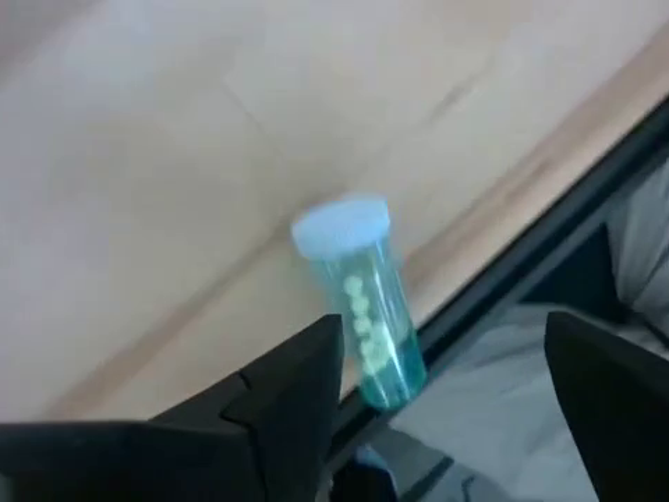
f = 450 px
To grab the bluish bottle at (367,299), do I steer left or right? Left.
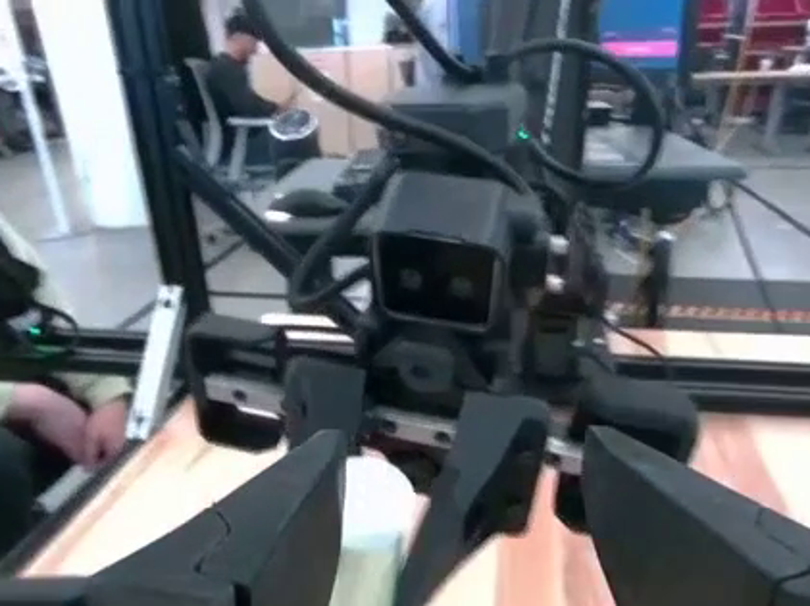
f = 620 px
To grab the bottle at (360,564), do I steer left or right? Left.
